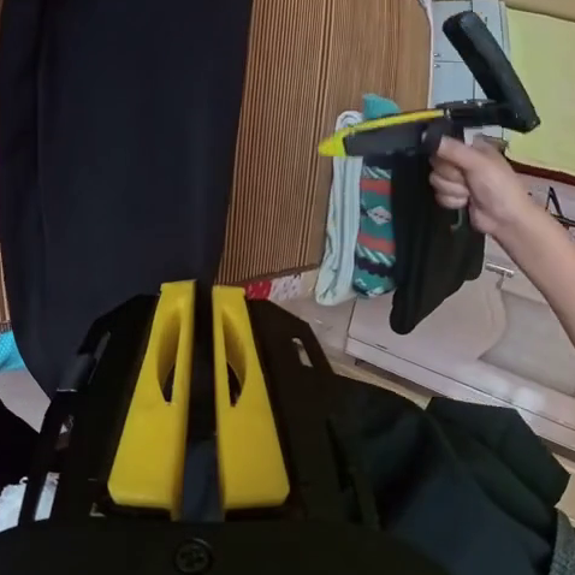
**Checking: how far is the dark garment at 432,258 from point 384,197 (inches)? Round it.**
Roughly 5 inches

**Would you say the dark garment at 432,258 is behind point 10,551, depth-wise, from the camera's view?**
Yes

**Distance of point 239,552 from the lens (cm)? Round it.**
Roughly 5 centimeters

